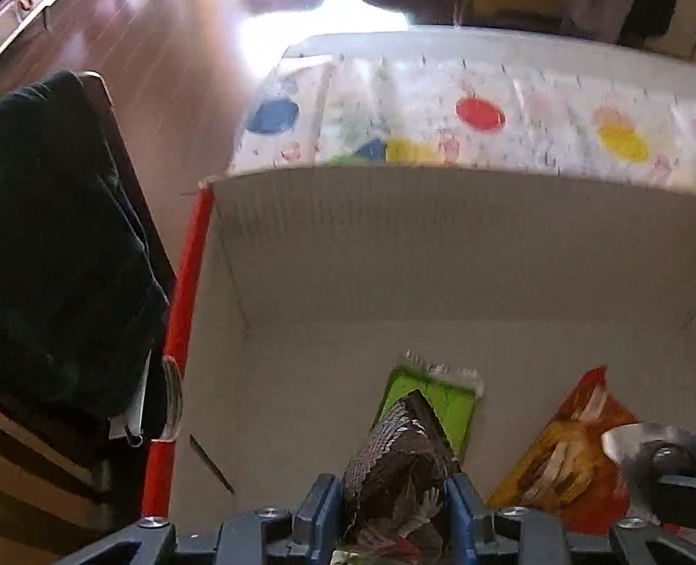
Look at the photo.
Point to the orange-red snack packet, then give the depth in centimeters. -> (570,448), 21 cm
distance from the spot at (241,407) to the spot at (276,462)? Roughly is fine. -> around 3 cm
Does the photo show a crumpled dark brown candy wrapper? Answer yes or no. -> yes
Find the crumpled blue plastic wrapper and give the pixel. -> I can't see the crumpled blue plastic wrapper here.
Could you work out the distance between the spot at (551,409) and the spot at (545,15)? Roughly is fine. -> around 189 cm
